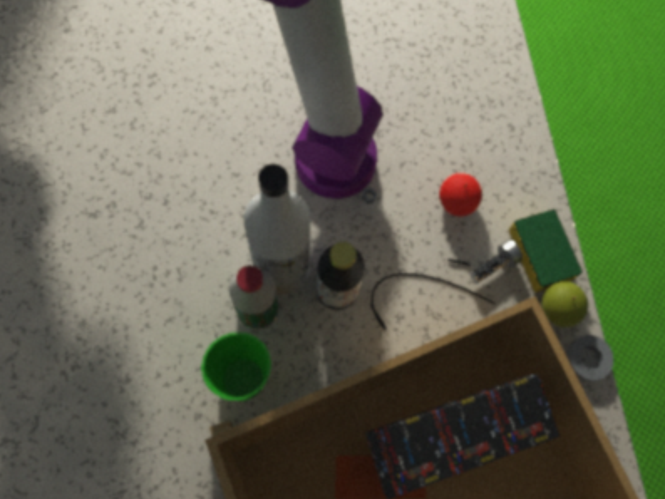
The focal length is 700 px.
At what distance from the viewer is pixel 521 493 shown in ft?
2.95

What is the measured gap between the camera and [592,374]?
3.070 ft

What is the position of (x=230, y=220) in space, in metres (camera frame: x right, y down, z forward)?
(-0.142, -0.041, 1.010)

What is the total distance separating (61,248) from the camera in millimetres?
988

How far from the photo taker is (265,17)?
1.12 metres

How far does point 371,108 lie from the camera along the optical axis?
0.93 metres

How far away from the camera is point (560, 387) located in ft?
2.67

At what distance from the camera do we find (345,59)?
0.79 metres

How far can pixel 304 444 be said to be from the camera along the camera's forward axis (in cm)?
91.2

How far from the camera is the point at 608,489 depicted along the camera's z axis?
786mm
